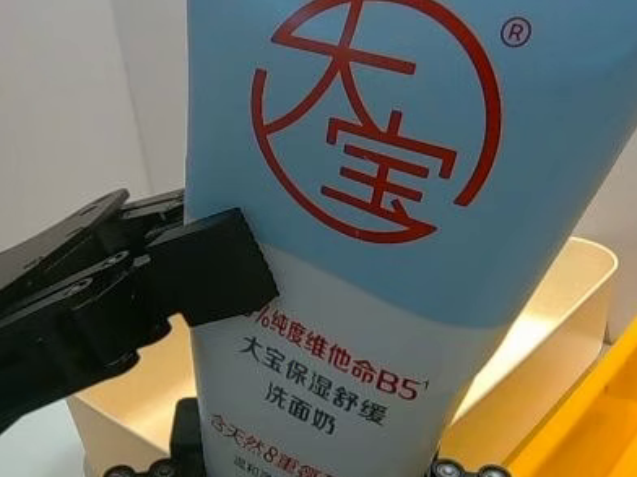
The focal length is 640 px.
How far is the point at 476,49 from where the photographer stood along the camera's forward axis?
0.089 metres

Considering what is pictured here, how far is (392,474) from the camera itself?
0.421ft

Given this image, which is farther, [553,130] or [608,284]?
[608,284]

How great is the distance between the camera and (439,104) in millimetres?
94

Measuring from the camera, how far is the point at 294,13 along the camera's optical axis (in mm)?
99

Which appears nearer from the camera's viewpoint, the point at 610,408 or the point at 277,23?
the point at 277,23

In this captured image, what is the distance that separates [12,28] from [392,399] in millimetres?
722

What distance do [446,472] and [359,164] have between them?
81 millimetres

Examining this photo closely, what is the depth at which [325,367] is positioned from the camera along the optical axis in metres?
0.117

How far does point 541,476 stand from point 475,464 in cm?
5.1

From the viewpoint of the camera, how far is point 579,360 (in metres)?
0.413

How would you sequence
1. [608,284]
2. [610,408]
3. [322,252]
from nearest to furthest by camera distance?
[322,252]
[610,408]
[608,284]

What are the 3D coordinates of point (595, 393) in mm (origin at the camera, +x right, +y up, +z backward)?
(134, -76, -316)

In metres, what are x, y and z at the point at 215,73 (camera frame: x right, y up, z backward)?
(-0.017, 0.028, -0.109)

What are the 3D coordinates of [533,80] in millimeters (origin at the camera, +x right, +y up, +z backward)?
(28, 20, -88)

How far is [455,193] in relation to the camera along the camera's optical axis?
0.098 metres

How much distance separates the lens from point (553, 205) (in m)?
0.097

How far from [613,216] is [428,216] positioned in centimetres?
42.0

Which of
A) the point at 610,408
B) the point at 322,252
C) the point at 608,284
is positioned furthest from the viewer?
the point at 608,284

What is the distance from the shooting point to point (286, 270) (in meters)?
0.115

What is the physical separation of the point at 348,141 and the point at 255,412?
0.197 ft

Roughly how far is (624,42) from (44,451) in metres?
0.450

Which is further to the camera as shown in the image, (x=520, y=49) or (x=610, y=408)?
(x=610, y=408)
